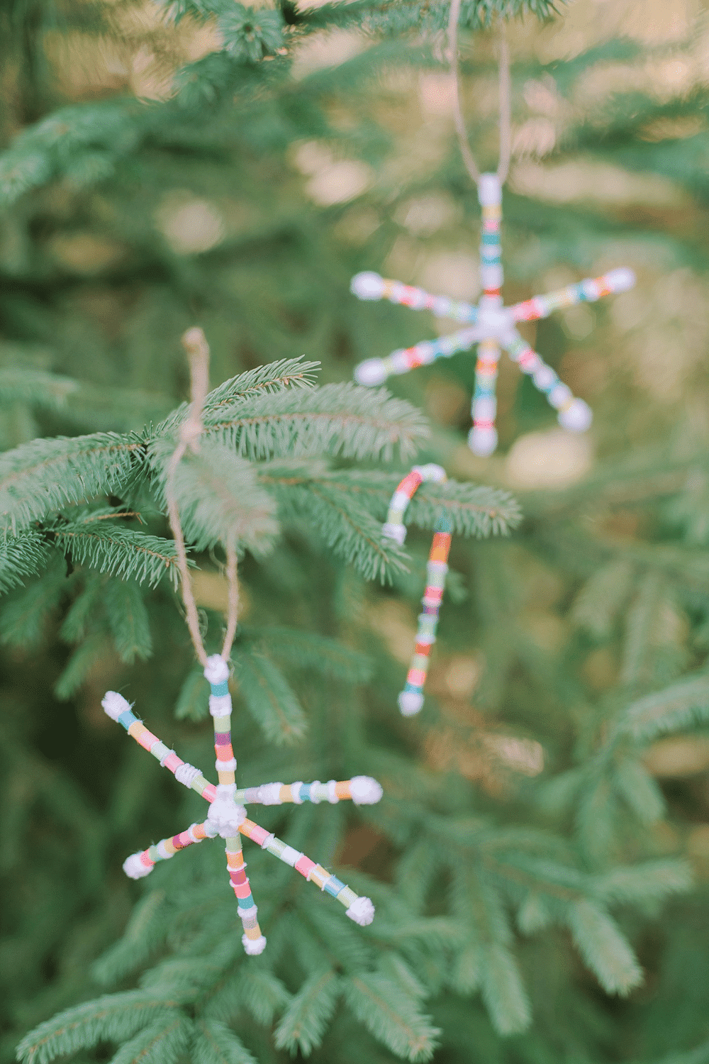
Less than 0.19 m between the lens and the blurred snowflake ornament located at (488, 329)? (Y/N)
N
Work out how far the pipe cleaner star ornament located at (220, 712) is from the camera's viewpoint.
0.253 m
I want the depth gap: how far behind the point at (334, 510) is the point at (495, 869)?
0.097 m
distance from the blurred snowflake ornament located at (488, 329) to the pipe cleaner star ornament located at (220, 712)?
0.182 m
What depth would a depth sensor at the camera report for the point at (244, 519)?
0.212 m
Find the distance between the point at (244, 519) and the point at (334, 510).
0.084 m
